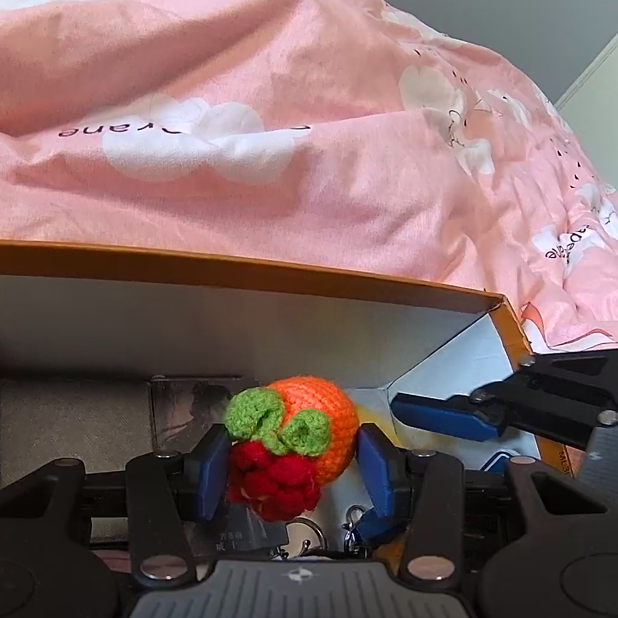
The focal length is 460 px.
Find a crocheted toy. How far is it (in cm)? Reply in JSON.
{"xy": [295, 426], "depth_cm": 13.5}
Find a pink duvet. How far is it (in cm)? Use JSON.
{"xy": [55, 80], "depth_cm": 23.4}
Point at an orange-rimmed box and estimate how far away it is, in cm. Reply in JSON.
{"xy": [48, 308], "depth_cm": 14.4}
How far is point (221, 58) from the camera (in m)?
0.305
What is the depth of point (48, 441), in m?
0.164
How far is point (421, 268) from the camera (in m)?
0.331
